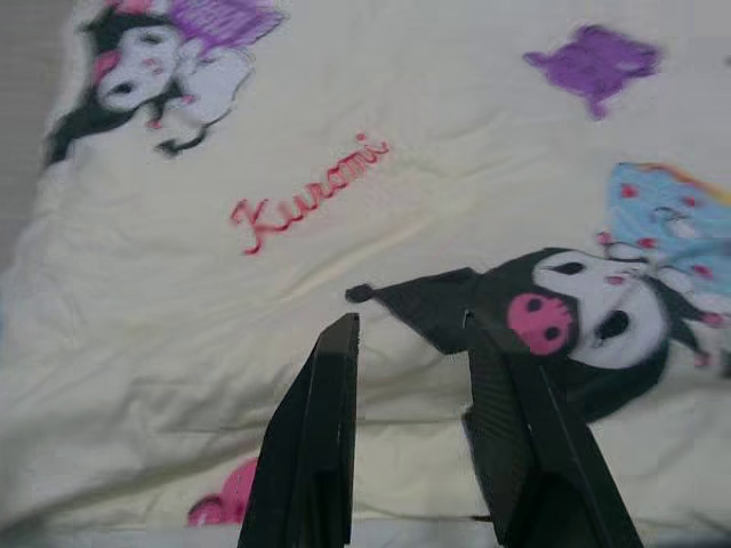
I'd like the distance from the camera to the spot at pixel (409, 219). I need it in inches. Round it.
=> Somewhere near 13 inches.
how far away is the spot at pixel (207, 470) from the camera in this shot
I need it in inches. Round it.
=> About 11 inches from the camera.
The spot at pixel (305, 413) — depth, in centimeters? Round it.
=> I'd estimate 8 centimeters.
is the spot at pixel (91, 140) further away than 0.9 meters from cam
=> no
